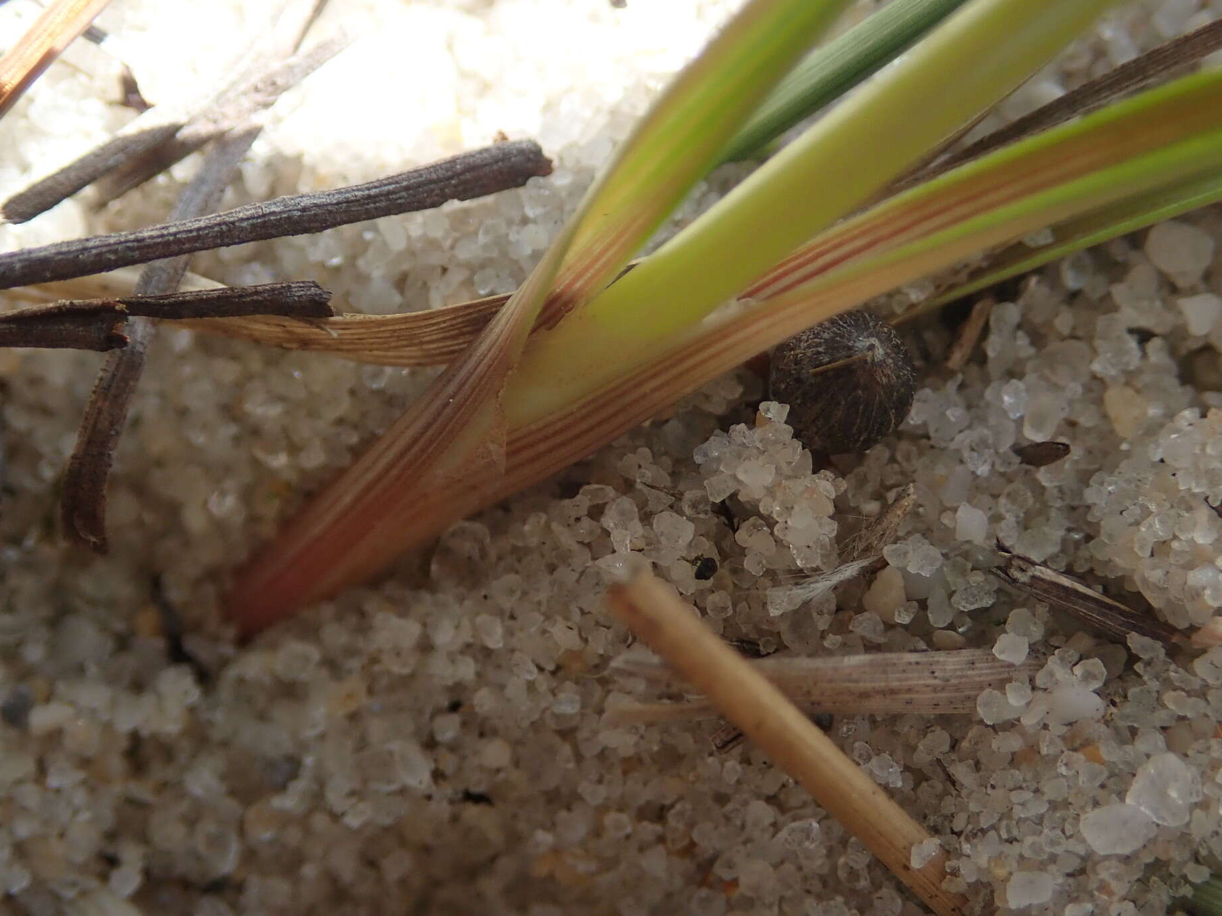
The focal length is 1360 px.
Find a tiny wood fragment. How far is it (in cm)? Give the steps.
Position in the image: (854, 682)
Endpoints: (616, 715), (1039, 666)
Span in pixels = √((1039 - 616)² + (715 - 666)²) = 426 px
Real span ≈ 1.4 cm
Depth = focal length × real span / span in pixels = 1360 × 1.4 / 426 = 4.5 cm
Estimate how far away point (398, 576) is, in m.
0.05
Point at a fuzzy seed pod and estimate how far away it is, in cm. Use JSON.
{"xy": [844, 383], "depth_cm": 4.6}
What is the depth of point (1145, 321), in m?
0.05
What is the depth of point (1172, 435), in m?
0.05
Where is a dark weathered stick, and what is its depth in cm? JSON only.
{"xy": [204, 200], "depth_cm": 4.9}
